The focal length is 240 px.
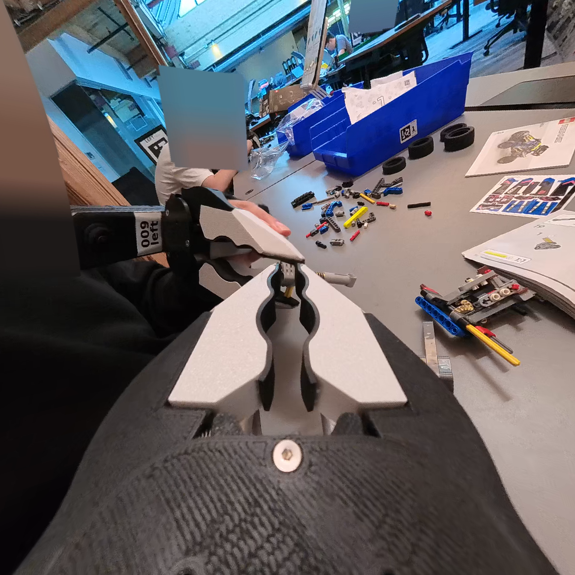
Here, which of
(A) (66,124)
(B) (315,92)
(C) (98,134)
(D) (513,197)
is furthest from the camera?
(C) (98,134)

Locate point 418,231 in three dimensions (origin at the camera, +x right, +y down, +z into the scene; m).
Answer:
(0.177, -0.075, 0.327)

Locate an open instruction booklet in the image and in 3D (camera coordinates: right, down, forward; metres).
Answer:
[529, 249], at (0.224, -0.036, 0.224)

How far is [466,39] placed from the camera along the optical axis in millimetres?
3937

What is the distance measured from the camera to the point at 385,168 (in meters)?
0.477

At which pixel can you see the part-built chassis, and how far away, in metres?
(473, 308), 0.206 metres

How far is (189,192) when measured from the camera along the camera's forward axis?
0.202 meters

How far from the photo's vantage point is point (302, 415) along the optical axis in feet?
0.728

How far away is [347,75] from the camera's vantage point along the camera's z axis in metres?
3.347

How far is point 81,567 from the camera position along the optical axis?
0.121 ft

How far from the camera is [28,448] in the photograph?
15.6 cm

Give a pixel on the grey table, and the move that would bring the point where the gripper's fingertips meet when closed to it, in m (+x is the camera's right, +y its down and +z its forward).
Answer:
(404, 264), offset (0.144, -0.014, 0.143)

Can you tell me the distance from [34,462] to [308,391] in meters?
0.201

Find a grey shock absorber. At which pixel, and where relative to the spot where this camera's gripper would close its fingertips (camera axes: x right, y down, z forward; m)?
[337,277], offset (0.032, 0.008, 0.002)

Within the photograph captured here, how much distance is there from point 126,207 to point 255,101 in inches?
191.52

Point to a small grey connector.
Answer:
[287,274]

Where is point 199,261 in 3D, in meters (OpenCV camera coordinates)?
(-0.078, -0.023, 0.214)

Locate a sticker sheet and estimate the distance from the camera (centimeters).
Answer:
(526, 196), 28.6 centimeters

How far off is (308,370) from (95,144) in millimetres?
6223

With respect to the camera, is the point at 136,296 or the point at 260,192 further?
the point at 260,192

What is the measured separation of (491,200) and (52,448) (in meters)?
0.494

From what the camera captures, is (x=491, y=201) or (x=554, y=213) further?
(x=491, y=201)

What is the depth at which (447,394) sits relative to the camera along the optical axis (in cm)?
6.5
